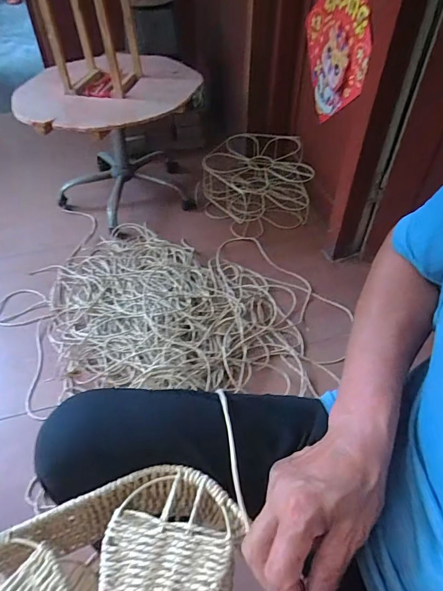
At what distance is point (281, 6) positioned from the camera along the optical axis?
1.464 meters

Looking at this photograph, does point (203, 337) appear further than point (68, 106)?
No

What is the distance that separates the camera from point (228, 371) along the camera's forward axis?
963 mm

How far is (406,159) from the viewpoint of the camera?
3.457 feet

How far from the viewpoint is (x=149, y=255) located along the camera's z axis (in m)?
1.233

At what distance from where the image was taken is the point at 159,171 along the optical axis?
1613 millimetres

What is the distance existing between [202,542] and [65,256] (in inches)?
43.17

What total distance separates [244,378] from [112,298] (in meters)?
0.432

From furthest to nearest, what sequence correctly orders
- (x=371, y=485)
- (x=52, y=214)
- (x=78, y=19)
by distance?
(x=52, y=214)
(x=78, y=19)
(x=371, y=485)

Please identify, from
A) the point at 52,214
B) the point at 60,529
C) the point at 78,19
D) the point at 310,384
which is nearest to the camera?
the point at 60,529

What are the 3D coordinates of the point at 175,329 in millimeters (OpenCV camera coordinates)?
(-116, 86, 1003)

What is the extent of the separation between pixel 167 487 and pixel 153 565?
75 millimetres

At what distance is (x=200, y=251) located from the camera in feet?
4.360

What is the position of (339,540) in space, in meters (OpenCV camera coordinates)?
(0.091, 0.187, 0.307)

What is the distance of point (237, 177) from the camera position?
1.291 meters

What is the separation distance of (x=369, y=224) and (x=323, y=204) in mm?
312

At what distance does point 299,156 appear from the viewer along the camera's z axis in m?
1.322

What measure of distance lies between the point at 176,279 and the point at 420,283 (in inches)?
31.68

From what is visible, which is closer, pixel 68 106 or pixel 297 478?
pixel 297 478

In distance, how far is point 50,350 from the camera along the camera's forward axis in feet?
3.349

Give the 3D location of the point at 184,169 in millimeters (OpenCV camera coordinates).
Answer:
(-158, -539, 1713)

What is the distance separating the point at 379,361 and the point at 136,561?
0.280 m

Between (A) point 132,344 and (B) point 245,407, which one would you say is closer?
(B) point 245,407
